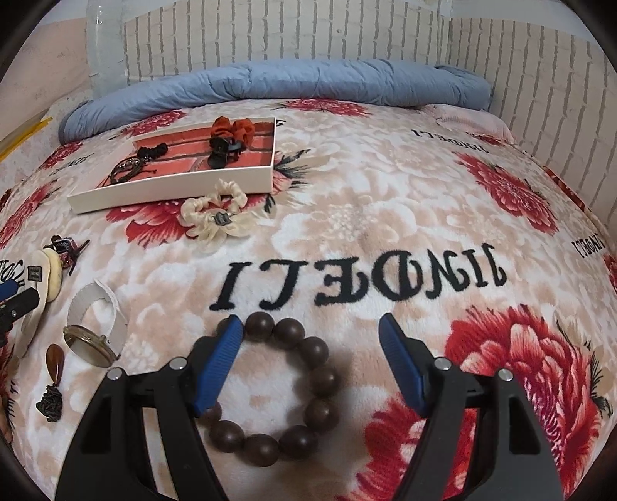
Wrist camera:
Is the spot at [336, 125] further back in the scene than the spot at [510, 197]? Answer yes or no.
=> yes
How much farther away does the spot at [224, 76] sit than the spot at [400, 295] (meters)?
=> I'd say 0.460 m.
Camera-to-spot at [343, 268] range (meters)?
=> About 0.191 m from the camera.
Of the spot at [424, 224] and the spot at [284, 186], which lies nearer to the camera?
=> The spot at [424, 224] is closest.
